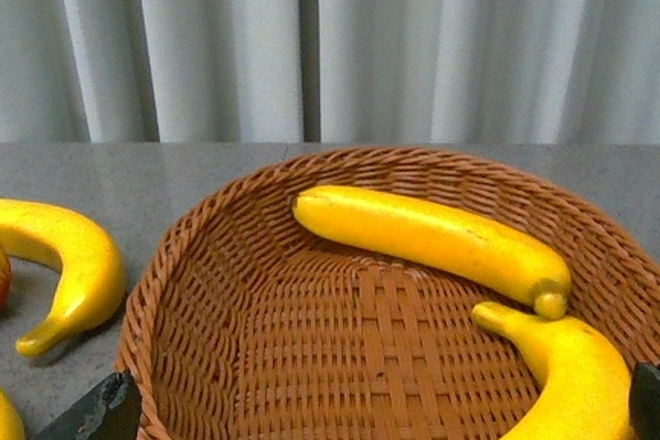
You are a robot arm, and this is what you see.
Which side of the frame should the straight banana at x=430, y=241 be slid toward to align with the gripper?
Left.
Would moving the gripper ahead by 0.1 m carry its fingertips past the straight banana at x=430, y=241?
No.
